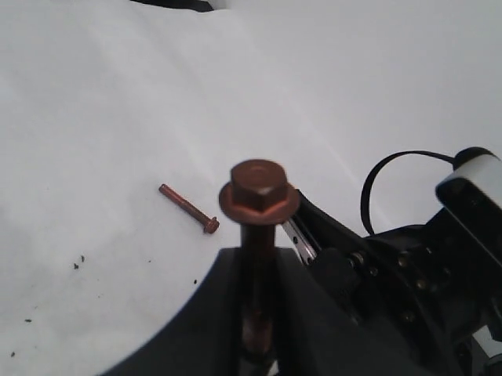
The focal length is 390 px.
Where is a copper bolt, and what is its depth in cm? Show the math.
Pixel: (209, 223)
Edge pixels: (167, 185), (215, 230)
Size in the image = √((215 − 167)² + (230 − 185)²) = 66 px
Real size ≈ 6.8 cm
Depth = focal length × real size ÷ size in the image = 390 × 6.8 ÷ 66 = 40.2 cm
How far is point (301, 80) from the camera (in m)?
0.749
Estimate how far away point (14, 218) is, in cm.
28.4
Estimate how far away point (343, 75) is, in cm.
70.9
